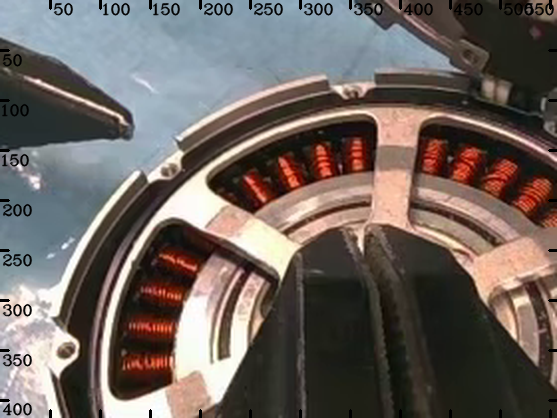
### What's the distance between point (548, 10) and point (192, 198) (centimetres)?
My estimate is 6.1 centimeters.

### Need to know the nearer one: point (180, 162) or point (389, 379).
Point (389, 379), I think.

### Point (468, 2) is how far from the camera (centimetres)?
12.2 centimeters, roughly.

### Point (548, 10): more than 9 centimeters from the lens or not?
yep

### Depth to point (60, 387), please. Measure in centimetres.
11.2 centimeters, roughly.

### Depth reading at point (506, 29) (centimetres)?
The camera is 12.0 centimeters from point (506, 29).

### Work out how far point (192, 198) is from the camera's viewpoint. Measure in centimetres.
Approximately 12.6 centimeters.

